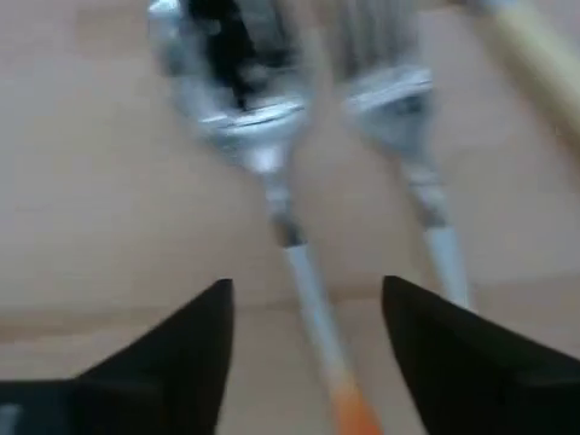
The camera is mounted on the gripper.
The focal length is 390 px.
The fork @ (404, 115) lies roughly 70 millimetres from the fingertips.
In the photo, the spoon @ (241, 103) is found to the left of the gripper.
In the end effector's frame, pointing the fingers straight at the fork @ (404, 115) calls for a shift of 36 millimetres right and 44 millimetres up.
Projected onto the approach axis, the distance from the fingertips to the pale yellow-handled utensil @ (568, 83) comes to 45 millimetres.
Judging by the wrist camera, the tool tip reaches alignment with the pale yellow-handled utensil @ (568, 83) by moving up.
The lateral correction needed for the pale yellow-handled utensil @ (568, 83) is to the right.
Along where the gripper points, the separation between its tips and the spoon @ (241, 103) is 30 millimetres.
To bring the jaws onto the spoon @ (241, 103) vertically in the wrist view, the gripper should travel 48 millimetres up.
